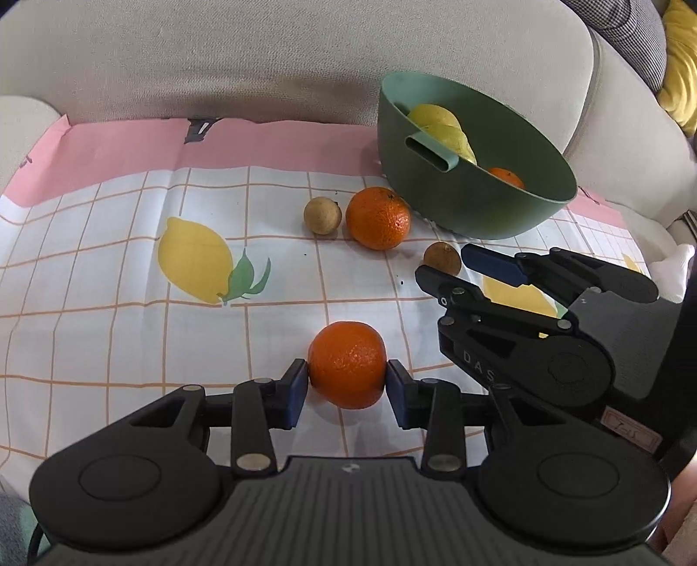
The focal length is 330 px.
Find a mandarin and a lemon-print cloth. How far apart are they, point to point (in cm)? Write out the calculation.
Mandarin: at (347, 364), depth ≈ 13.5 cm
Lemon-print cloth: at (131, 270), depth ≈ 17.2 cm
Gap across the image ≈ 14.4 cm
Depth gap = 17.2 - 13.5 = 3.7 cm
Distance = √(gap across the image² + depth gap²) = √(14.4² + 3.7²) = 14.9 cm
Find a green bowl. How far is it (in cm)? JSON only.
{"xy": [479, 205], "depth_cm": 20.5}
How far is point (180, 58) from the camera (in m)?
0.24
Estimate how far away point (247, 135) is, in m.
0.27
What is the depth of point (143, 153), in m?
0.23
